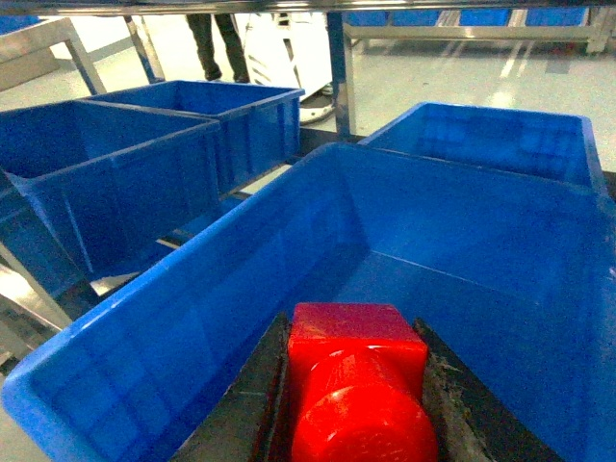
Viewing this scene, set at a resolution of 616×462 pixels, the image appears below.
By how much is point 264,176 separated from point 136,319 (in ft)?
2.267

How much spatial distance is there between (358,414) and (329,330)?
0.025 metres

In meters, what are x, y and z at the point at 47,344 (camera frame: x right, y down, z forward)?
(-0.178, 0.069, 0.257)

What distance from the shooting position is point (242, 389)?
0.069m

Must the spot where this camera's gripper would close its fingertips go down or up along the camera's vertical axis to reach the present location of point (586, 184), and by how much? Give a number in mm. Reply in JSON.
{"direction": "up", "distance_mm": 95}

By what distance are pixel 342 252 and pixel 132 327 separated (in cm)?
34.0

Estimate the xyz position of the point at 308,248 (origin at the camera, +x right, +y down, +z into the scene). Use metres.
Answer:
(-0.007, 0.012, 0.528)

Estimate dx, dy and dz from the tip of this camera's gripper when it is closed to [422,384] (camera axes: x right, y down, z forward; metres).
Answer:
(0.014, 0.007, -0.021)

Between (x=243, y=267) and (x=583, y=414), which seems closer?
(x=583, y=414)

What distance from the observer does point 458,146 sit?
845 mm

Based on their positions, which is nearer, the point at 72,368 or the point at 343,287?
the point at 72,368

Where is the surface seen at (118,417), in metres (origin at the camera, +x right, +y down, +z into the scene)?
(-0.156, 0.141, 0.307)

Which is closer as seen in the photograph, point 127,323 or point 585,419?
point 585,419

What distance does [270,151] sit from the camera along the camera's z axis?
3.132 ft

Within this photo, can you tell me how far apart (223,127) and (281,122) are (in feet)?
0.721

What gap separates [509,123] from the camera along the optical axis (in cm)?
78.3

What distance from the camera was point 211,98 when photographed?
3.600 ft

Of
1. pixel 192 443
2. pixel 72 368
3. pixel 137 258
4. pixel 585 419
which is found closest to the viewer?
pixel 192 443

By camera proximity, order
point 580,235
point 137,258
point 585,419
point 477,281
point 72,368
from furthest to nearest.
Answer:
point 137,258, point 477,281, point 580,235, point 72,368, point 585,419

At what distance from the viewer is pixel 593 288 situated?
292 millimetres

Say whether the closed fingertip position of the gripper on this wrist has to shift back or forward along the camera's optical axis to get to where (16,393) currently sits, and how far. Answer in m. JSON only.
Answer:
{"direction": "forward", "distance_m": 0.128}

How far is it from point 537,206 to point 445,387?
422mm

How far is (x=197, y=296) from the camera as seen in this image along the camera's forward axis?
0.357 m

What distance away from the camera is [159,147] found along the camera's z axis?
62.4cm

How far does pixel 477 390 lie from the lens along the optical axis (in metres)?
0.070

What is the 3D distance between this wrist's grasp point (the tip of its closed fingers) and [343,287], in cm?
42.8

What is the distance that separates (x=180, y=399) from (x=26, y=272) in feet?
0.639
